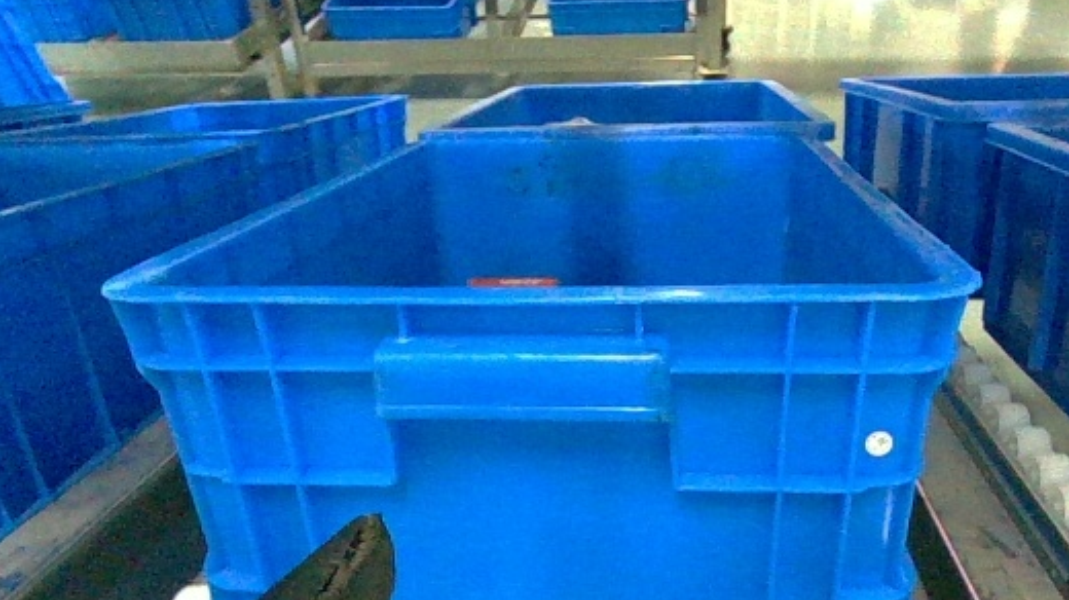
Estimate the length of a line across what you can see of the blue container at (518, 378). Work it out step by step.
Real span ≈ 29.3 cm
Edge pixels: (137, 357), (929, 401)
Apparent span = sqrt((929 - 137)^2 + (401 - 357)^2) = 793 px
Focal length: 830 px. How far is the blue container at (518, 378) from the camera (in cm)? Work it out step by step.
Depth = focal length * real span / apparent span = 830 * 29.3 / 793 = 30.7 cm
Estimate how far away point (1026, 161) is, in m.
0.593
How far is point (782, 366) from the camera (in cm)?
28.5
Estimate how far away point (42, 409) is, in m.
0.466
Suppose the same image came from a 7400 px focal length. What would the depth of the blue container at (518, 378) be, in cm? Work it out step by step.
Depth = focal length * real span / apparent span = 7400 * 29.3 / 793 = 273.4 cm
